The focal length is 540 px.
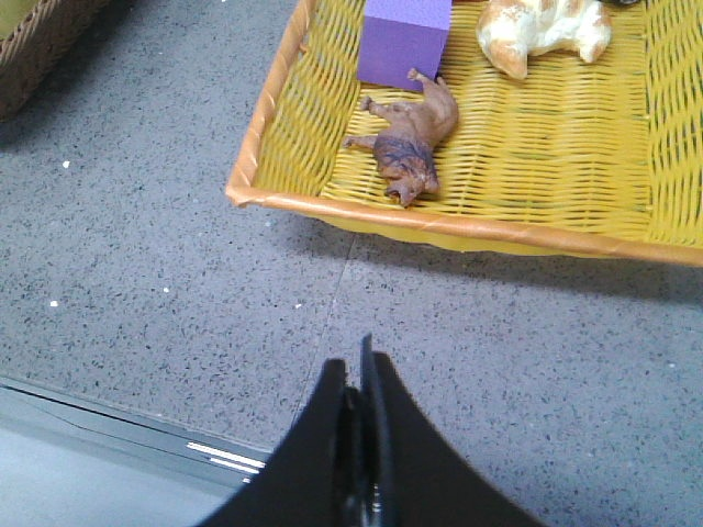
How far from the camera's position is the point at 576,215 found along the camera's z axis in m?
0.35

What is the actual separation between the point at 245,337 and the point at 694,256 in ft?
0.82

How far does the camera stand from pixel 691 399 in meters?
0.30

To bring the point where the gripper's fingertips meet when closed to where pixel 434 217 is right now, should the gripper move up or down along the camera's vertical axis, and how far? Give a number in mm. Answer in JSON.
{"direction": "up", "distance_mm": 49}

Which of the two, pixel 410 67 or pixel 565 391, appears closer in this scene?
pixel 565 391

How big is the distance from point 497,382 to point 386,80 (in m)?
0.23

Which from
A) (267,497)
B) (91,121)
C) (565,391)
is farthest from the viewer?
(91,121)

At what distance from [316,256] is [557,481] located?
0.19m

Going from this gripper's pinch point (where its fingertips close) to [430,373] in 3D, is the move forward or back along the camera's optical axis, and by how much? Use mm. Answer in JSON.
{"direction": "forward", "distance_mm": 198}

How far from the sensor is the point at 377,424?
0.09m

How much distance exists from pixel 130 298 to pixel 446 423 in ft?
0.70

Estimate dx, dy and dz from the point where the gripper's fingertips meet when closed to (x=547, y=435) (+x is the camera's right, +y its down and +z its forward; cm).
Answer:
(10.5, 6.8, 17.8)

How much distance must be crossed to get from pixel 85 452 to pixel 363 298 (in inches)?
7.13

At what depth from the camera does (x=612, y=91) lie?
40.8 cm

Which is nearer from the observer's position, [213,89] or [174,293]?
[174,293]

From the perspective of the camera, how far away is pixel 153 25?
49.3 cm

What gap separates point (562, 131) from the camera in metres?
0.39

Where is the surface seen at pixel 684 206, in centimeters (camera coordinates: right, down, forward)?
(20.3, -2.6, 33.0)

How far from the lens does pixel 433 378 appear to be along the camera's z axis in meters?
0.31

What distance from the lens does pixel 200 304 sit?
0.35 m

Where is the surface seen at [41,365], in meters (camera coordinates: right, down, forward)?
(-0.187, 0.070, 0.333)

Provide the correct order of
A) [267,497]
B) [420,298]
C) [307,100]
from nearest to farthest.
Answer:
[267,497], [420,298], [307,100]

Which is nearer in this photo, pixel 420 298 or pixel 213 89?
pixel 420 298

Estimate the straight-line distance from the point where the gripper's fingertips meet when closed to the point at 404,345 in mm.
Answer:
212

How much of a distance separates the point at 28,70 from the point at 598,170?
1.403 feet

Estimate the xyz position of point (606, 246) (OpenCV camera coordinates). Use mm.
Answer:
(129, -2, 271)

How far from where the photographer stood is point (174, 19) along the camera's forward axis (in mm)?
497
